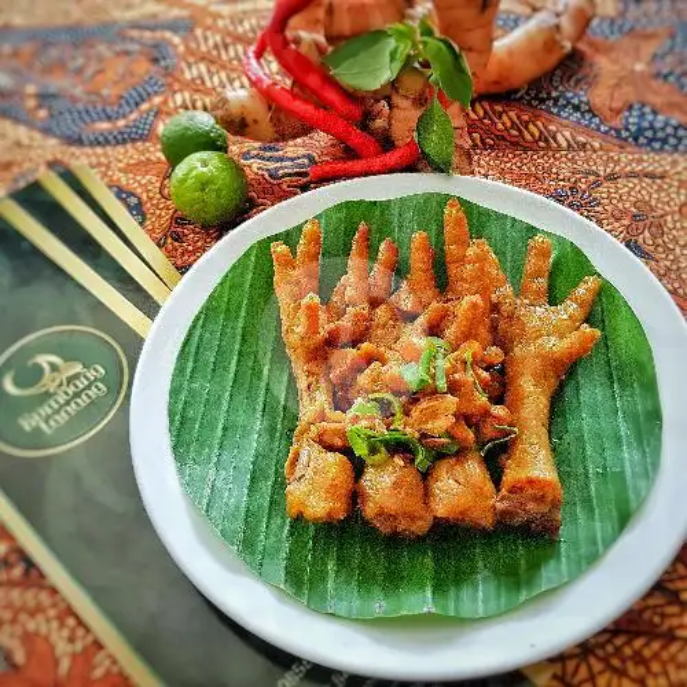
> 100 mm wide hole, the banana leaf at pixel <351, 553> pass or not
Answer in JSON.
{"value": false}
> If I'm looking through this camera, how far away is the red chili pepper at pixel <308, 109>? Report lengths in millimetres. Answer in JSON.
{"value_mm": 602}
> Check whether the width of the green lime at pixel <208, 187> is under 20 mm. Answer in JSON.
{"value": false}
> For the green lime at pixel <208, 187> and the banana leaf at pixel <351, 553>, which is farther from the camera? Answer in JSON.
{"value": "green lime"}
